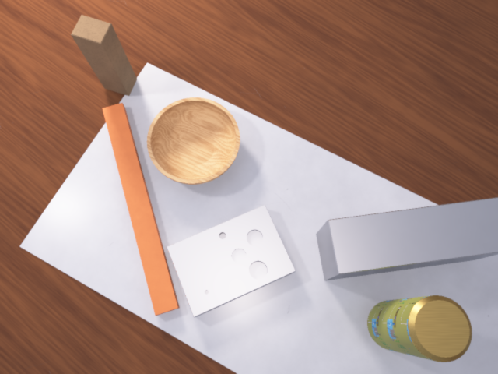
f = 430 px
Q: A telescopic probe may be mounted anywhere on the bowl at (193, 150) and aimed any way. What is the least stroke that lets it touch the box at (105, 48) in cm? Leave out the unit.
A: 6.2
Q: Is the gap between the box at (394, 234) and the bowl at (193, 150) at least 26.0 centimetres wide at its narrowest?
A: No.
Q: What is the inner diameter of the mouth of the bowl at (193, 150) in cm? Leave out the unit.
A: 10.2
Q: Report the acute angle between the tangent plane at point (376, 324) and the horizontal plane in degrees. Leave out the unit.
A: 90
